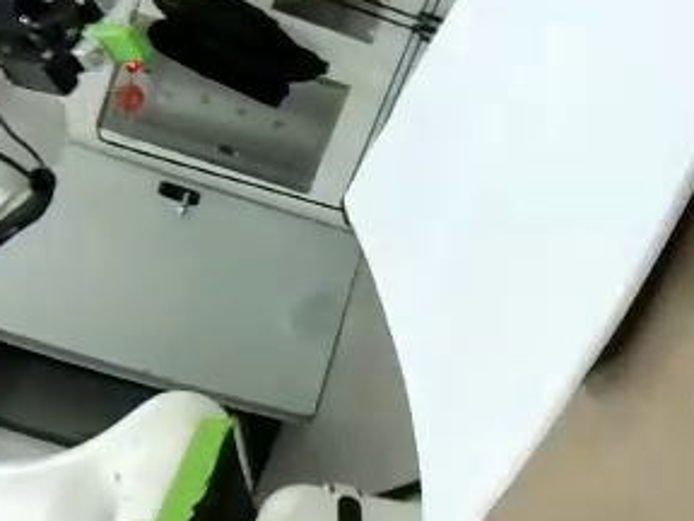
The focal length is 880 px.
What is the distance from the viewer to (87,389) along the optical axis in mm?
4767

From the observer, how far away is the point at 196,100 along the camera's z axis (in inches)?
156.32

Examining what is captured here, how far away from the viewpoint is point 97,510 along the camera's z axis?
78.5cm

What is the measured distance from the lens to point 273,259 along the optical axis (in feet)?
14.232

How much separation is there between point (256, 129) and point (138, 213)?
763mm

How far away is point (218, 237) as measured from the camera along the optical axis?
430.3 centimetres

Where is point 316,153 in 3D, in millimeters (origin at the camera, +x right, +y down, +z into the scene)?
(-145, -493, 4052)

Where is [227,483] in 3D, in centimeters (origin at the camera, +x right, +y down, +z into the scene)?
(-1.9, 3.4, 13.2)

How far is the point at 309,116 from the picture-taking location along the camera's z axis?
3.972 metres

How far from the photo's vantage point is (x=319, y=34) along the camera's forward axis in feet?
12.289

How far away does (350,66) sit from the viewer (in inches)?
150.31

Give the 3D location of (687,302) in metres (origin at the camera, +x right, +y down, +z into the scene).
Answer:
(0.175, 0.024, 0.430)

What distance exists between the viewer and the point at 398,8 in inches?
143.60
